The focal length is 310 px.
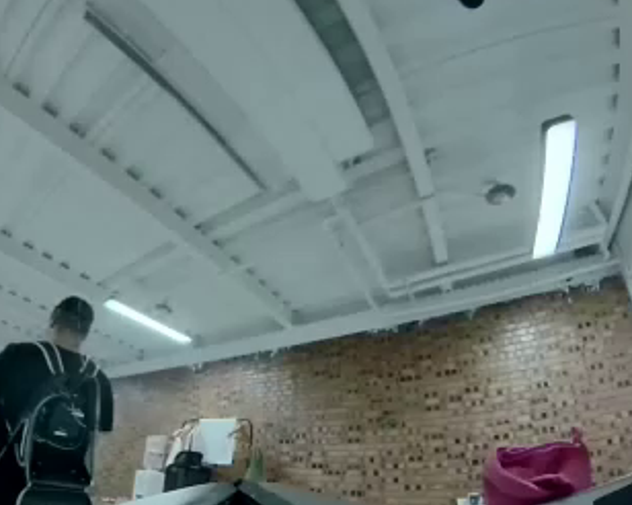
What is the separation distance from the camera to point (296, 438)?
9.231 ft

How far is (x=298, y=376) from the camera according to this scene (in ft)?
10.670

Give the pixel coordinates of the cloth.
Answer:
[534, 483]

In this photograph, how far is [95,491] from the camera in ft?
10.614

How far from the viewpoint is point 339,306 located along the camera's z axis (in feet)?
12.252

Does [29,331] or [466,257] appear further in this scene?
[29,331]

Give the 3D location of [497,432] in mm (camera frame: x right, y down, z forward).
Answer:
(1567, 1344, 2218)

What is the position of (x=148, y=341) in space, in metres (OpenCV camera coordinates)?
(-2.716, 1.408, 4.435)

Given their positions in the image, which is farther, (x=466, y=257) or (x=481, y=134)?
(x=466, y=257)

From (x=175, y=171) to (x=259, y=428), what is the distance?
8.981 ft

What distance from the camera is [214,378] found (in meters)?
3.697

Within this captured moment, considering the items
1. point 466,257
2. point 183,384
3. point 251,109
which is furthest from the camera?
point 183,384

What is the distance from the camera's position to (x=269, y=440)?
2896mm

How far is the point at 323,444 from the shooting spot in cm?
268.3

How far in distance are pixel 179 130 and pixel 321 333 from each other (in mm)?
2494

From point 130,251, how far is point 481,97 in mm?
3086

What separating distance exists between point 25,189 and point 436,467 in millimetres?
4218

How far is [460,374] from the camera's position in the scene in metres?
2.635
